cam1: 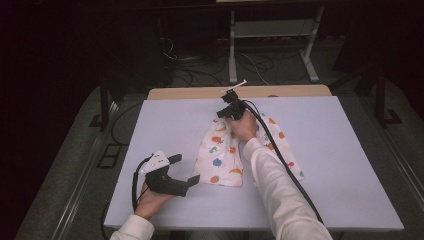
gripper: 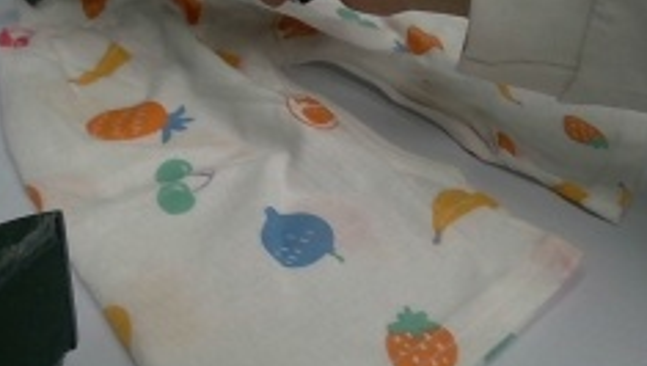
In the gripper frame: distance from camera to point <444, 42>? 14.3 inches
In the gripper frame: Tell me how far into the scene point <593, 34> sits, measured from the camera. 8.8 inches
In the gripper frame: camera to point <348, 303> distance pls 7.7 inches
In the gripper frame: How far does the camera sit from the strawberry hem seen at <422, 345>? 7.4 inches
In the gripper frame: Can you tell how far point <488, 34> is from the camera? 9.3 inches
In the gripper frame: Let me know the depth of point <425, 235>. 9.0 inches
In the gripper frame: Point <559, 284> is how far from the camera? 8.6 inches
